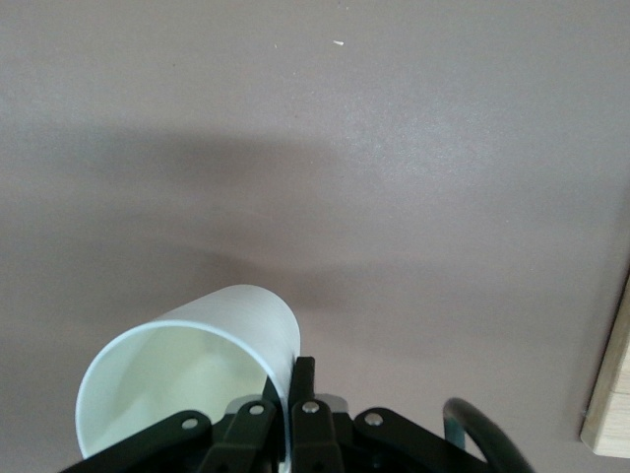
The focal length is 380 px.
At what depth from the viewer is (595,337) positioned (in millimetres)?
279

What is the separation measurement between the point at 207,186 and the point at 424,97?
0.15 m

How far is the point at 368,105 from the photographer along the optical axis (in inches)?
9.60

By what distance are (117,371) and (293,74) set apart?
19.1 cm

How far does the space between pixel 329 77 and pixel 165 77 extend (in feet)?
0.34

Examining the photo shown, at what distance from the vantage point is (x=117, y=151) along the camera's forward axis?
24.8 centimetres

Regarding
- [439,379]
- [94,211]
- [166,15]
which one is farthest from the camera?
[439,379]

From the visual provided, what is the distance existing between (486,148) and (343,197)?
3.94 inches

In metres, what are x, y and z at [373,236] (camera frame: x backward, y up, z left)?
(-0.262, 0.001, -0.038)

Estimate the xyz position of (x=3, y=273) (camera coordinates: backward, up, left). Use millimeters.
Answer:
(-264, -25, 220)

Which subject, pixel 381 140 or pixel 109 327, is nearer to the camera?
pixel 381 140

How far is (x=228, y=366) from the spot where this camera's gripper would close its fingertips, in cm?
5.9

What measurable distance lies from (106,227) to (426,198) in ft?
0.72

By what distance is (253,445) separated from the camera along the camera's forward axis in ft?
0.31

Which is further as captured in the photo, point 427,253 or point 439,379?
point 439,379

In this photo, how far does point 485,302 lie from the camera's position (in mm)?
272

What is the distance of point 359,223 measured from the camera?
260 mm

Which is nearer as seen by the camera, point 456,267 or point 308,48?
point 308,48

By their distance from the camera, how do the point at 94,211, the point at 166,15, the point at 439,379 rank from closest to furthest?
the point at 166,15 → the point at 94,211 → the point at 439,379

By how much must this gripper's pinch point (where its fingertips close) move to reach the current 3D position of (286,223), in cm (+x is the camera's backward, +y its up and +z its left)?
(-9.5, 7.0, 1.0)

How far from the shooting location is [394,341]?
0.28m

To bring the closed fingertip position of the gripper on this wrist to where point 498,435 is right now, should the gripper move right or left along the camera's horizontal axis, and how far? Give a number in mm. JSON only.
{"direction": "right", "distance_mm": 57}

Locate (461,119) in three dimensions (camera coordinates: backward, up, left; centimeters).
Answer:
(-24.6, 7.7, -9.3)

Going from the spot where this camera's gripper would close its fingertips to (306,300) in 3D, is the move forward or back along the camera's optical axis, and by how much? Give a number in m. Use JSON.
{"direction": "forward", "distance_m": 0.107}

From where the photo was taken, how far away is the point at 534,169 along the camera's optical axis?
25.3 cm

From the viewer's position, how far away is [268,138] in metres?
0.25

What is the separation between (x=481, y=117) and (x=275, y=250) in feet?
0.53
